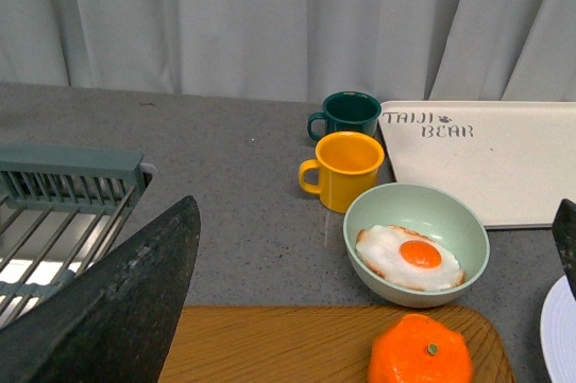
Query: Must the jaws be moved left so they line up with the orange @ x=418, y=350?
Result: No.
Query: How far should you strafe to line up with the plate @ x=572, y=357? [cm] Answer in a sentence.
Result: Measured left/right from the fingertips, the plate @ x=572, y=357 sits 18.0 cm to the right.
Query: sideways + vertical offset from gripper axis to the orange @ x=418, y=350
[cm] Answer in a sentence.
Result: To line the gripper up with the orange @ x=418, y=350 in its own frame, it should move 4.8 cm to the right and 20.6 cm down.
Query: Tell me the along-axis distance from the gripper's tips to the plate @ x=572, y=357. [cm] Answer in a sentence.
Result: The forward distance from the fingertips along the tool axis to the plate @ x=572, y=357 is 12.2 cm.
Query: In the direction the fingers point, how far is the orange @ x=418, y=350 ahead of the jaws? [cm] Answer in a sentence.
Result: The forward distance from the fingertips along the tool axis to the orange @ x=418, y=350 is 9.7 cm.
